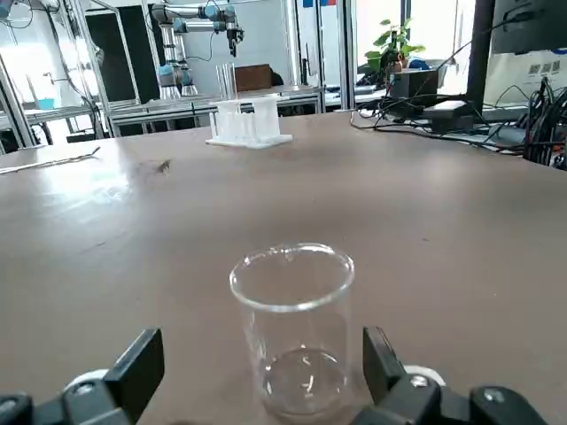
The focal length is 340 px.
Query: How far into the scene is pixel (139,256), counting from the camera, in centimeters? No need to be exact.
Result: That's 30cm.
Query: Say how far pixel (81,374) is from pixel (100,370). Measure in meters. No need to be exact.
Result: My estimate is 0.01m.
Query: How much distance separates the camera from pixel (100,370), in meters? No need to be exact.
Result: It's 0.17m away.
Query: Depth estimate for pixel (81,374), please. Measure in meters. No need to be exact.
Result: I'd estimate 0.17m.
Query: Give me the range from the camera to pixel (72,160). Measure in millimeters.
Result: Maybe 846mm.
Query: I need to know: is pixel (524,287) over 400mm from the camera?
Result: no
